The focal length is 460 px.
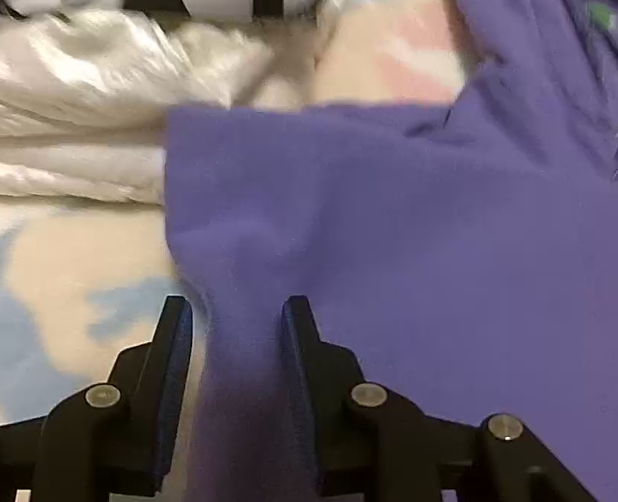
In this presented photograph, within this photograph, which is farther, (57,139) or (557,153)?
(557,153)

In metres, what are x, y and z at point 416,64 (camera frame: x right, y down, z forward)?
(0.067, -0.109, 0.252)

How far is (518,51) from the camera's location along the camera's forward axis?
244 mm

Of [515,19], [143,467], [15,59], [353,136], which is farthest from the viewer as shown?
[515,19]

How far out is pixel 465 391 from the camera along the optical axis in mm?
146

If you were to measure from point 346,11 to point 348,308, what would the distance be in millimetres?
211

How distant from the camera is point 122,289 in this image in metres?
0.17

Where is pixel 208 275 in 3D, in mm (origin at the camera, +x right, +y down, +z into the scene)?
(-33, 8, 150)

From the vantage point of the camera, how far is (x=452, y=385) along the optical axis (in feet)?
0.48

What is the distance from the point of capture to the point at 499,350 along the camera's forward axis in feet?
0.51

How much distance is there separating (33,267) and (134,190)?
5.7cm

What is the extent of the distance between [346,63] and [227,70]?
0.12 metres

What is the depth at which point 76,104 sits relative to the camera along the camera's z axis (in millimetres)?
135

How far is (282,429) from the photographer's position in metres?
0.13

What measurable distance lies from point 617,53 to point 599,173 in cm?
14.9

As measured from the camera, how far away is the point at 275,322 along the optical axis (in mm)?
147

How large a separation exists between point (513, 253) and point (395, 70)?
0.13 meters

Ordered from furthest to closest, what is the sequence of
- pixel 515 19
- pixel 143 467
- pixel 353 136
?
pixel 515 19, pixel 353 136, pixel 143 467

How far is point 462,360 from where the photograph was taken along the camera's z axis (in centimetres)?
15.2

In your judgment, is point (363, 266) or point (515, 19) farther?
point (515, 19)

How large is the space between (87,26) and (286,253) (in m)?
0.10

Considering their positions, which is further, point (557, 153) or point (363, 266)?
point (557, 153)

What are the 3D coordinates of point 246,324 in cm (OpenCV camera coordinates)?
(-2.0, 2.4, 14.6)
